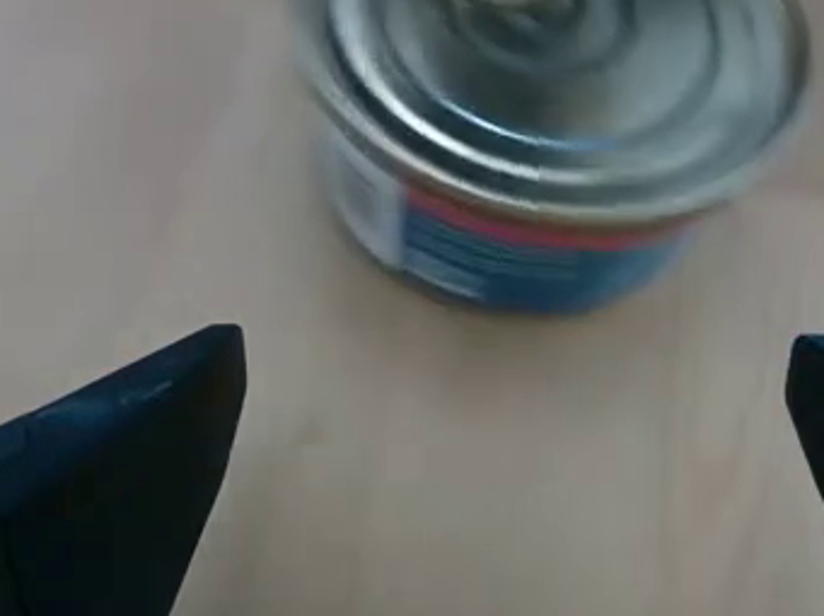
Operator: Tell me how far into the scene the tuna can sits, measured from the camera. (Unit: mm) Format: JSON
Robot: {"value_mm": 126}
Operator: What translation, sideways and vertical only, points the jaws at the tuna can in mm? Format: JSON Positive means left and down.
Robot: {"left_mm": -10, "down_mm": -41}
